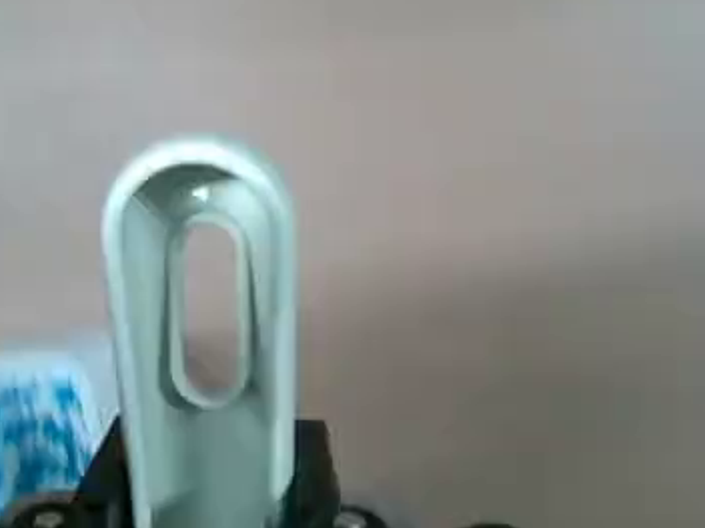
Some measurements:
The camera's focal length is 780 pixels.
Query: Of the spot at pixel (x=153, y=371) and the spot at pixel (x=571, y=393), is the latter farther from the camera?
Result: Yep.
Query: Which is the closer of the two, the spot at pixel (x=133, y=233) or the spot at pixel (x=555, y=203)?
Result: The spot at pixel (x=133, y=233).
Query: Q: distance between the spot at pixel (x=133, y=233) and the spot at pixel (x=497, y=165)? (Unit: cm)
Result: About 40.5 cm.
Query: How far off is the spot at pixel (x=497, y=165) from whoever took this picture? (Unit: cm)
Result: About 50.1 cm.
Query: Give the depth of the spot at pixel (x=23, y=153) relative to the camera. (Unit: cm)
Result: About 46.9 cm.
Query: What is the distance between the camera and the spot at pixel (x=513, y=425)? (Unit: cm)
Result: About 52.1 cm.
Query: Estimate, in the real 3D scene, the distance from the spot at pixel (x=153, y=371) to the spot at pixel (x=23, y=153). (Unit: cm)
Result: About 39.0 cm.
